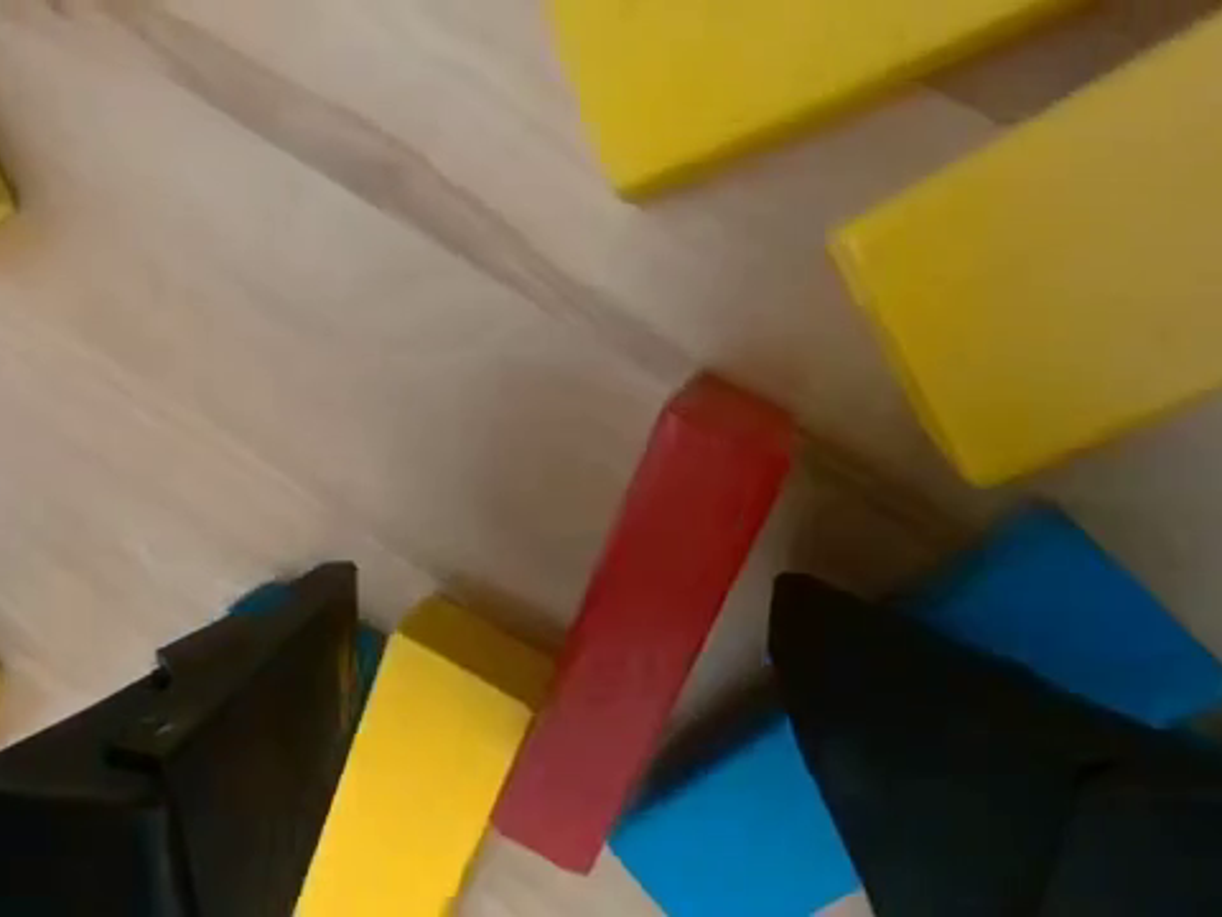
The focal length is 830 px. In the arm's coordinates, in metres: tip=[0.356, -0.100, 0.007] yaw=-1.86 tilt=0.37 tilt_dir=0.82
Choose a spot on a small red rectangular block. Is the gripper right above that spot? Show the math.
Small red rectangular block: at (653, 612)
Going straight down, the gripper lands at: (581, 610)
Offset right in the image ~ 0.011 m
Offset up in the image ~ 0.004 m
Image right, in the arm's axes = (cos(yaw), sin(yaw)) = (cos(-1.86), sin(-1.86)) = (-0.285, -0.958)
Image up, in the arm's axes = (-sin(yaw), cos(yaw)) = (0.958, -0.285)
Move = offset right * image right + offset up * image up = 0.011 * (-0.285, -0.958) + 0.004 * (0.958, -0.285) = (0.001, -0.012) m
New position = tip + move = (0.356, -0.100) + (0.001, -0.012) = (0.357, -0.112) m
Distance to move = sqrt(0.001**2 + (-0.012)**2) = 0.012 m
Lined up (within 0.02 m)? 0.012 < 0.02, so yes
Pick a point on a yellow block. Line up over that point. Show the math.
Yellow block: at (411, 762)
Going straight down, the gripper lands at: (581, 610)
Offset right in the image ~ -0.026 m
Offset up in the image ~ -0.028 m
Image right, in the arm's axes = (cos(yaw), sin(yaw)) = (cos(-1.86), sin(-1.86)) = (-0.285, -0.958)
Image up, in the arm's axes = (-sin(yaw), cos(yaw)) = (0.958, -0.285)
Move = offset right * image right + offset up * image up = -0.026 * (-0.285, -0.958) + (-0.028) * (0.958, -0.285) = (-0.019, 0.033) m
New position = tip + move = (0.356, -0.100) + (-0.019, 0.033) = (0.337, -0.067) m
Distance to move = sqrt((-0.019)**2 + 0.033**2) = 0.038 m
Already lined up (within 0.02 m)? 0.038 >= 0.02, so no
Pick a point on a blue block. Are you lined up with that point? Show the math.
Blue block: at (1009, 635)
Going straight down, the gripper lands at: (581, 610)
Offset right in the image ~ 0.051 m
Offset up in the image ~ 0.002 m
Image right, in the arm's axes = (cos(yaw), sin(yaw)) = (cos(-1.86), sin(-1.86)) = (-0.285, -0.958)
Image up, in the arm's axes = (-sin(yaw), cos(yaw)) = (0.958, -0.285)
Move = offset right * image right + offset up * image up = 0.051 * (-0.285, -0.958) + 0.002 * (0.958, -0.285) = (-0.013, -0.049) m
New position = tip + move = (0.356, -0.100) + (-0.013, -0.049) = (0.343, -0.149) m
Distance to move = sqrt((-0.013)**2 + (-0.049)**2) = 0.051 m
Lined up (within 0.02 m)? 0.051 >= 0.02, so no
